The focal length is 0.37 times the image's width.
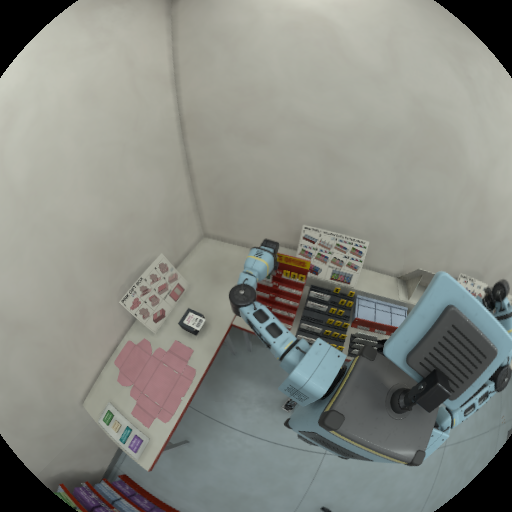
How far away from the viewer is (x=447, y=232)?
2.344ft

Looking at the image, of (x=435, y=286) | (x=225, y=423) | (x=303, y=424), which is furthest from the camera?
(x=225, y=423)

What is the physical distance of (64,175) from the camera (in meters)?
0.437

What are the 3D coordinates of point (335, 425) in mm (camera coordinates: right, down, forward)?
(164, 350, 250)

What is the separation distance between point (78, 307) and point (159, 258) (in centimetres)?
59.7

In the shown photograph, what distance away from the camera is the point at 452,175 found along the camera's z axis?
0.521 m

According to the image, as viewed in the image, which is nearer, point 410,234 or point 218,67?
point 218,67

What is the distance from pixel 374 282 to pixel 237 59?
1.562 meters

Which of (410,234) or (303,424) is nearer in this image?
(303,424)

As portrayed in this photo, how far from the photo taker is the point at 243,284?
64.5 cm

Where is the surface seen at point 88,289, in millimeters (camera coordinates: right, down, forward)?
(-861, 172, 684)

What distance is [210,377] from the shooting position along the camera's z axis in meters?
1.473

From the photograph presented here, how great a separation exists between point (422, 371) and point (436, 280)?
192 millimetres

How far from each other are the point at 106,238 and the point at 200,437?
1.716 m

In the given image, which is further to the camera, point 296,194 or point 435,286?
point 296,194

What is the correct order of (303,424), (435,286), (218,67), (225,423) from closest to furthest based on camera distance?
1. (435,286)
2. (303,424)
3. (218,67)
4. (225,423)

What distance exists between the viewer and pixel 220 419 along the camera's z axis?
1.181 m

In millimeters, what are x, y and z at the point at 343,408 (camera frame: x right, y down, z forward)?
(190, 331, 281)

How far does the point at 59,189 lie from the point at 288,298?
1282 millimetres

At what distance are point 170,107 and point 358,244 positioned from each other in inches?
56.19

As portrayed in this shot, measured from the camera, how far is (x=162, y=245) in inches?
46.40

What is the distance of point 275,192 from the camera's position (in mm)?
1088

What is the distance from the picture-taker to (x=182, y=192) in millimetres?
1221
